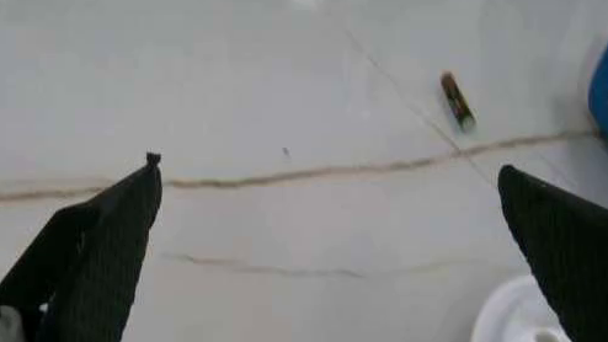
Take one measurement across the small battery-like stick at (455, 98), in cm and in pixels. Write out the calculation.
Actual size ≈ 4.5 cm
Edges: (443, 74), (469, 127)
Apparent size = √((469 − 443)² + (127 − 74)²) = 59 px
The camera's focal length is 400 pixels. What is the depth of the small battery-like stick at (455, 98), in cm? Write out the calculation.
Depth = focal length × actual size / apparent size = 400 × 4.5 / 59 = 30.5 cm
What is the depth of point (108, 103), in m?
0.330
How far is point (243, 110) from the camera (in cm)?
32.0
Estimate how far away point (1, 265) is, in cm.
23.7
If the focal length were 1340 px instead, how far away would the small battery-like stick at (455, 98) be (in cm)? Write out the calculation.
Depth = focal length × actual size / apparent size = 1340 × 4.5 / 59 = 102.2 cm
